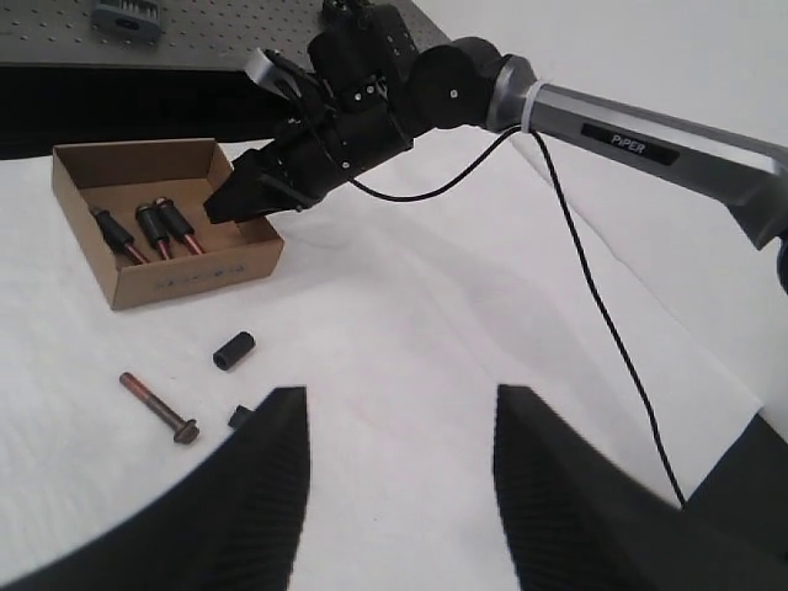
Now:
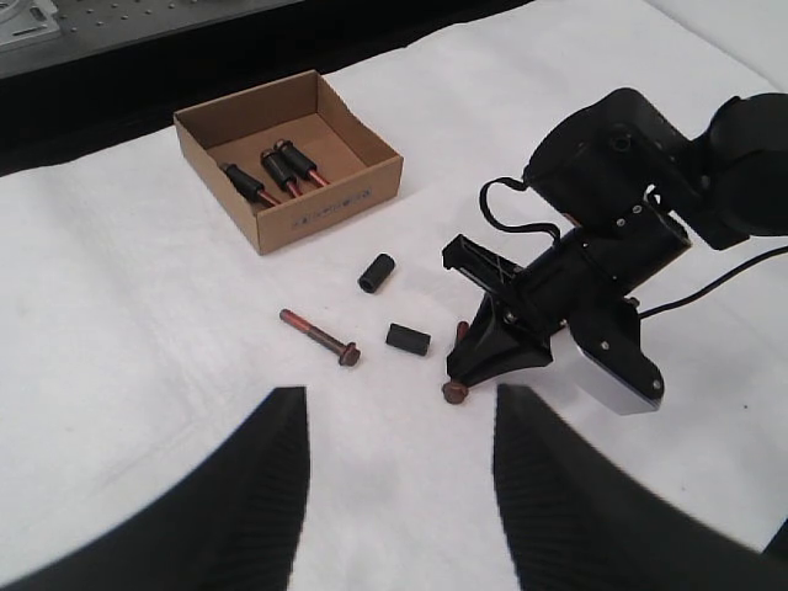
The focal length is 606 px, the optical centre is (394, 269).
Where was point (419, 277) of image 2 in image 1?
[276, 362]
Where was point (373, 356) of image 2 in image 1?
[212, 437]
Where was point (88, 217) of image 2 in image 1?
out of view
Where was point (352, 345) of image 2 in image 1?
[192, 422]
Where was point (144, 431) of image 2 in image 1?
out of view
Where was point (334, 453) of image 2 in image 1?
hidden
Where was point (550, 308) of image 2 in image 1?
moved
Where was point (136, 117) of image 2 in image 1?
[8, 138]
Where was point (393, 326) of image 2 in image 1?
[239, 409]
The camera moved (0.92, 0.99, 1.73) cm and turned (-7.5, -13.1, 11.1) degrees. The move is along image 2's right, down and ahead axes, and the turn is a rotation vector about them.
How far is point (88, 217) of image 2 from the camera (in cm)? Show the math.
Match in image 1: out of view, so can't triangulate
Depth by eye ≈ 53.5 cm
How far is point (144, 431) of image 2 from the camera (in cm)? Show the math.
Match in image 1: out of view, so can't triangulate
Depth by eye ≈ 43.0 cm
